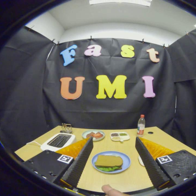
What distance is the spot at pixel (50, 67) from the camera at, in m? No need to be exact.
Around 1.03 m.

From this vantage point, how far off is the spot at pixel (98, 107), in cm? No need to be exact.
Around 99 cm.

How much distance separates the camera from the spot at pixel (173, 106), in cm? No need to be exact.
Around 84 cm.

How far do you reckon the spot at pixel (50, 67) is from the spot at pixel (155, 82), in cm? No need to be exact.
Around 143 cm.

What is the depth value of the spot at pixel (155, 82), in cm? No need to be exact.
Around 91 cm.

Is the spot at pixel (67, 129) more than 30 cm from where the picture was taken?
Yep.

